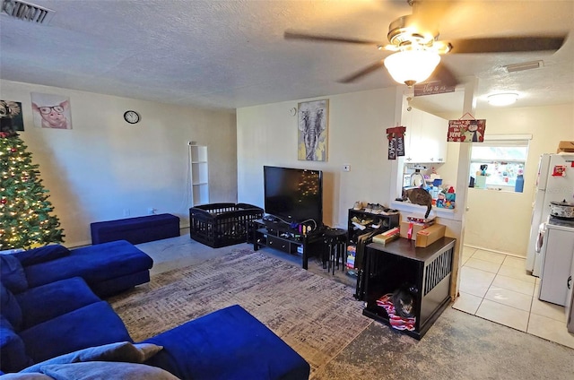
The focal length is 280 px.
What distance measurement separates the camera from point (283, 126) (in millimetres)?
4656

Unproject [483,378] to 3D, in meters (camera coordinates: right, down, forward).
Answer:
(1.40, 1.34, 1.98)

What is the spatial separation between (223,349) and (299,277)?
1.97m

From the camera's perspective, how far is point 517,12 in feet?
5.07

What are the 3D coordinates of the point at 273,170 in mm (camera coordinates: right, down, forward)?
(-224, -311, 4480)

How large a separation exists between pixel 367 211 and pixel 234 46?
2367mm

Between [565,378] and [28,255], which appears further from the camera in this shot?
[28,255]

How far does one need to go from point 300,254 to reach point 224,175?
3026 mm

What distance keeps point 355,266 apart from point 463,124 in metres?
1.86

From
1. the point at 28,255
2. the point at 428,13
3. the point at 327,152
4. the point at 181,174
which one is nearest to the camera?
the point at 428,13

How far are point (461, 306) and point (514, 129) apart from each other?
3011 millimetres

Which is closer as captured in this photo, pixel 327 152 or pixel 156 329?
pixel 156 329

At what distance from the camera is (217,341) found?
1664mm

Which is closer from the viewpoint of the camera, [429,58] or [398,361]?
[429,58]

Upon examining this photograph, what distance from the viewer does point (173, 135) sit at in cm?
536

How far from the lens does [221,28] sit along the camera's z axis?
6.12 ft

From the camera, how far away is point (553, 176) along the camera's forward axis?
3426mm

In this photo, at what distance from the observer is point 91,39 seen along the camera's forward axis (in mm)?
2129

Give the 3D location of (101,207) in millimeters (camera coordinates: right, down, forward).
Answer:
(-3066, 290, 4605)

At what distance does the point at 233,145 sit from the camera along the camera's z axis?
6.36 meters

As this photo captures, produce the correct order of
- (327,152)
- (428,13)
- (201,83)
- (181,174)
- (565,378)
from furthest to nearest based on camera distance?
(181,174), (327,152), (201,83), (565,378), (428,13)

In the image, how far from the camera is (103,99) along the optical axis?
4.47 metres

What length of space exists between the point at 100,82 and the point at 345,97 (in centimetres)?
320
